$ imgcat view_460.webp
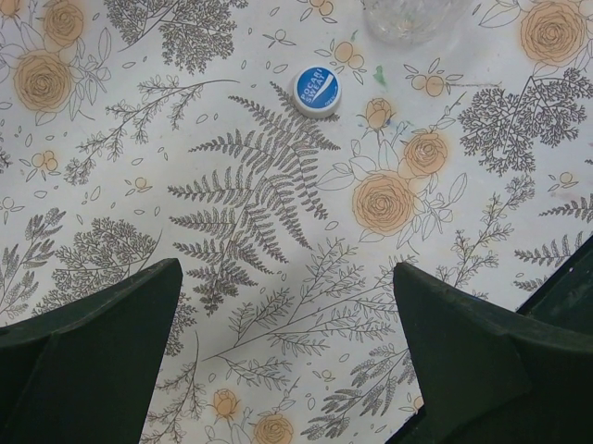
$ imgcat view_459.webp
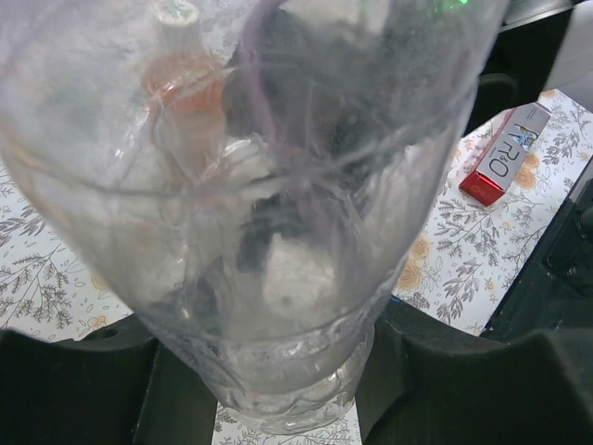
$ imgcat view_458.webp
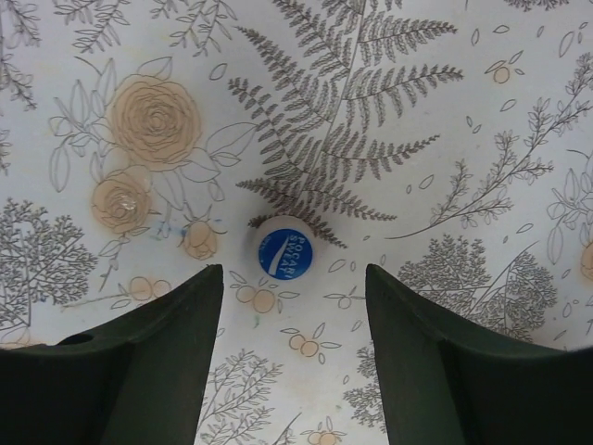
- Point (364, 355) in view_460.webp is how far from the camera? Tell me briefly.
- Looks like 24.2cm.
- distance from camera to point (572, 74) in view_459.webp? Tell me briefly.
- 18.1cm.
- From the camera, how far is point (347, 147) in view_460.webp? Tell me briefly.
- About 23.2cm.
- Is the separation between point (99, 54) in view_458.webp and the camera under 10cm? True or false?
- False
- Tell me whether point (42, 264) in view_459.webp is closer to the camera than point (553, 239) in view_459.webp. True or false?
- True
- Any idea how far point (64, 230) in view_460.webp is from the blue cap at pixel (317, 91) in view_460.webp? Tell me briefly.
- roughly 19.1cm
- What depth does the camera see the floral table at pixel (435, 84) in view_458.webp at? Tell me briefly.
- The depth is 16.5cm.
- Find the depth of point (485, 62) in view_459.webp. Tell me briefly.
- The depth is 16.2cm.
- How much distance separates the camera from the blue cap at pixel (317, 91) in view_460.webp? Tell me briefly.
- About 21.5cm.
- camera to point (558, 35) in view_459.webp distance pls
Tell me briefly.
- That's 15.5cm.
